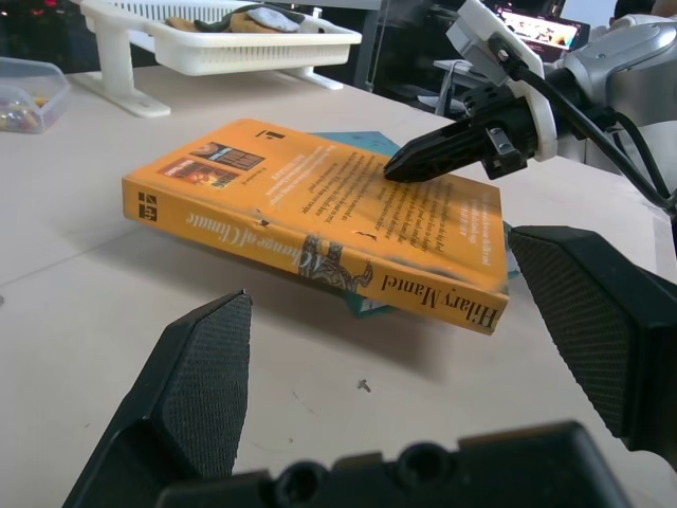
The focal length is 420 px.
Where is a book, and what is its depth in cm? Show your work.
Location: (302, 203)
Edge pixels: (156, 160), (506, 265)
Apparent span = √((506 − 156)² + (265 − 160)²) = 365 px
Actual span ≈ 23.2 cm
Distance from the camera = focal length × actual span / apparent span = 420 × 23.2 / 365 = 26.7 cm
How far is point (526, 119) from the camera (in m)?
0.264
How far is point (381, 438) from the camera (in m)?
0.212
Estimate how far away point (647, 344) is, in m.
0.061
